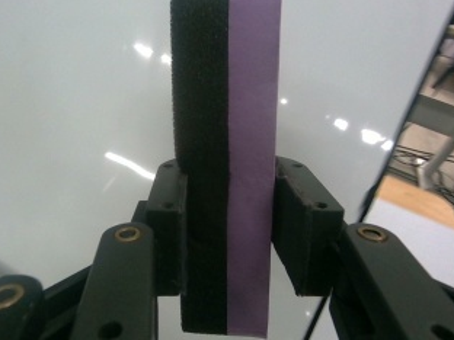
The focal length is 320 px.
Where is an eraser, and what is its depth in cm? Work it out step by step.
Location: (229, 172)
Endpoints: (178, 164), (274, 164)
Size in pixels = 274 - 178 = 96 px
Actual size ~ 2.8 cm
Distance = focal length * actual size / size in pixels = 320 * 2.8 / 96 = 9.3 cm
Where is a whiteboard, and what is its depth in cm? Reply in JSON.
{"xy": [25, 100], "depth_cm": 22.4}
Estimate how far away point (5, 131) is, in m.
0.226
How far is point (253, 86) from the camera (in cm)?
8.5
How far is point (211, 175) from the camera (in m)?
0.092
